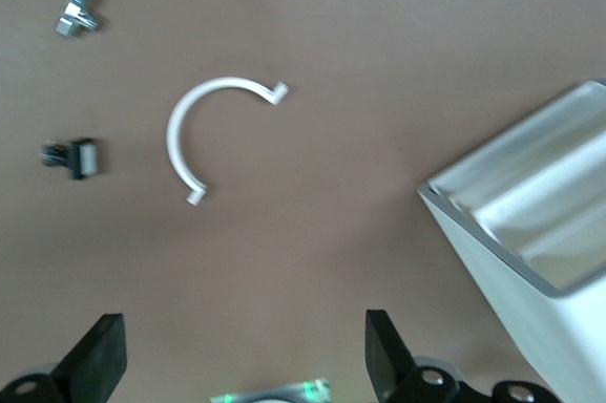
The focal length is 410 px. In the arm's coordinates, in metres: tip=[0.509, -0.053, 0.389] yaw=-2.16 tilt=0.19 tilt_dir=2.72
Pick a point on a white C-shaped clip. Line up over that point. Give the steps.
White C-shaped clip: pixel (273, 96)
Going straight down, the gripper lands at: (255, 132)
Error right in the image ≈ 0.024 m
Error up in the image ≈ 0.049 m
Image right, in the arm's axes = (cos(yaw), sin(yaw)) = (cos(-2.16), sin(-2.16)) = (-0.556, -0.831)
Image up, in the arm's axes = (-sin(yaw), cos(yaw)) = (0.831, -0.556)
Move = error right × image right + error up × image up = 0.024 × (-0.556, -0.831) + 0.049 × (0.831, -0.556) = (0.027, -0.047) m
Target = tip + move = (0.509, -0.053) + (0.027, -0.047) = (0.536, -0.100) m
Length of the move = √(0.027² + (-0.047)²) = 0.054 m
Lined up before the move (within 0.02 m)? 0.054 ≥ 0.02, so no
